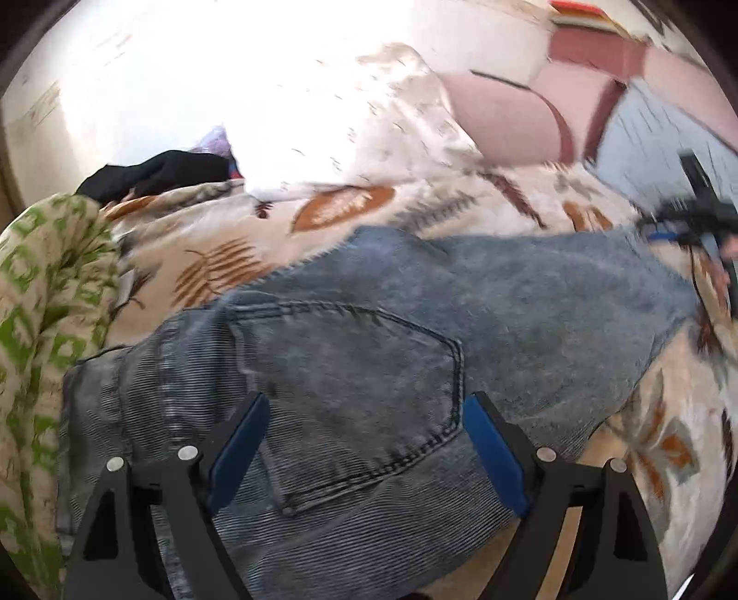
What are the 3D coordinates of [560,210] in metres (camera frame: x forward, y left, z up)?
(0.330, -0.295, 0.162)

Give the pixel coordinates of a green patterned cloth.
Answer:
[46,295]

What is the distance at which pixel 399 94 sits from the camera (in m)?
0.331

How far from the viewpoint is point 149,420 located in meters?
0.106

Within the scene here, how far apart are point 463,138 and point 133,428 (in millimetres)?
506

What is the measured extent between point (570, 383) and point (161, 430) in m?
0.235

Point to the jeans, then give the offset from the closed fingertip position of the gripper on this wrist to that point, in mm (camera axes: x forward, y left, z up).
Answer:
(360, 332), offset (34, 2, 26)

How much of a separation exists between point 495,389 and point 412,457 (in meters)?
0.065

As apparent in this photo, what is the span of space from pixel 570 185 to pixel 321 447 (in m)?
0.619

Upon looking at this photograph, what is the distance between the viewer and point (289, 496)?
0.328 ft

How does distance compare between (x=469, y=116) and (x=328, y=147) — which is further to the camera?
(x=469, y=116)

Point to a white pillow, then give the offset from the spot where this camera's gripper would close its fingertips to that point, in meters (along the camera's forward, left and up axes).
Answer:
[369, 138], offset (0.201, -0.007, 0.278)

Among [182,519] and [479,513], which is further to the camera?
[479,513]

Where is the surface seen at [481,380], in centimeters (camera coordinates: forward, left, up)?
(15.1, -6.8, -3.6)

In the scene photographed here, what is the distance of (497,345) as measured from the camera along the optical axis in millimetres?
169

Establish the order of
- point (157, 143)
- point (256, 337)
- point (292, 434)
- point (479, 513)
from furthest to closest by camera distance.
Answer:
1. point (157, 143)
2. point (256, 337)
3. point (292, 434)
4. point (479, 513)

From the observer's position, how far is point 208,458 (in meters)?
0.063

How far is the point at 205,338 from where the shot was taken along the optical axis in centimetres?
13.5

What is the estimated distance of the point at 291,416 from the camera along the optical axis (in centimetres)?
12.7

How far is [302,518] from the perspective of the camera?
9.4 cm
